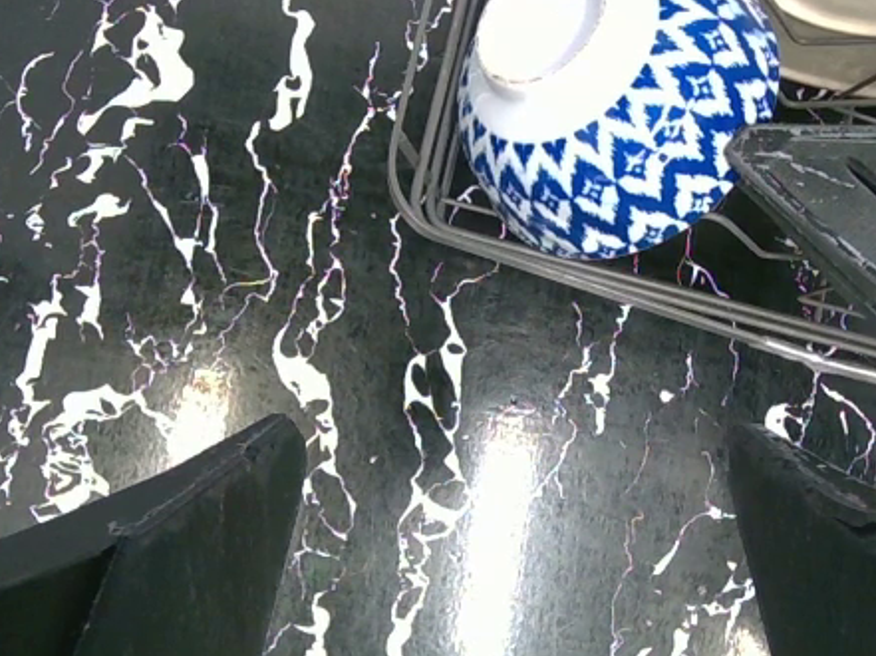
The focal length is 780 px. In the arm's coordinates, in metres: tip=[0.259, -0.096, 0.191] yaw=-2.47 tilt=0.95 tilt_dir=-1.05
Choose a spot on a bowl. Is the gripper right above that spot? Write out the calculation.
Bowl: at (620, 60)
Where the gripper would land: (431, 412)
Gap right in the image: about 0.049 m
Gap up in the image: about 0.117 m
Image right, in the arm's axes = (cos(yaw), sin(yaw)) = (cos(-2.47), sin(-2.47)) = (-0.783, -0.622)
Image up, in the arm's axes = (-sin(yaw), cos(yaw)) = (0.622, -0.783)
Move = gap right * image right + gap up * image up = 0.049 * (-0.783, -0.622) + 0.117 * (0.622, -0.783) = (0.034, -0.122) m
New position = tip + move = (0.259, -0.096) + (0.034, -0.122) = (0.293, -0.218) m
Length of the move = sqrt(0.034^2 + (-0.122)^2) = 0.127 m
Lined up (within 0.02 m)? 0.127 >= 0.02, so no
